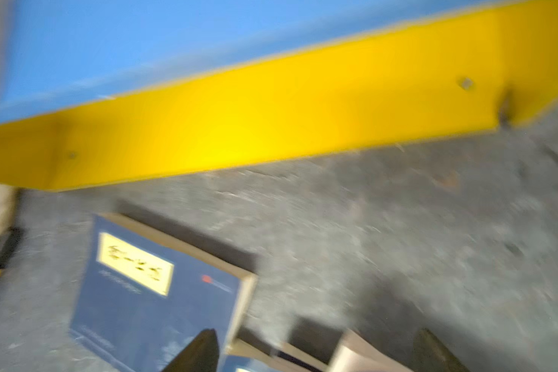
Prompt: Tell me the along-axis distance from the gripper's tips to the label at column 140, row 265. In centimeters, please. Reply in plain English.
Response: Along where the gripper points, the separation between its tips and the label at column 140, row 265 is 13.5 cm.

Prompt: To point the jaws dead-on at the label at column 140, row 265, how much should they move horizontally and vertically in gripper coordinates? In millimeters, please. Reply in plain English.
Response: In the gripper's frame, pointing the fingers straight at the label at column 140, row 265 calls for a shift of 167 mm to the left and 79 mm down.

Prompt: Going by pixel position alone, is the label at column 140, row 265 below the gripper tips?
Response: No.

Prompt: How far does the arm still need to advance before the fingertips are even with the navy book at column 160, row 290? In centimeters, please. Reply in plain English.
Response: The gripper's remaining advance to be level with the navy book at column 160, row 290 is 11.8 cm.

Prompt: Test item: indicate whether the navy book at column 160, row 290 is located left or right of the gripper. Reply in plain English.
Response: The navy book at column 160, row 290 lies to the gripper's left.

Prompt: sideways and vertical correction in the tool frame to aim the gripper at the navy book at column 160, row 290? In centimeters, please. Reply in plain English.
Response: The sideways and vertical offset from the gripper's axis to the navy book at column 160, row 290 is 14.3 cm to the left and 9.4 cm down.

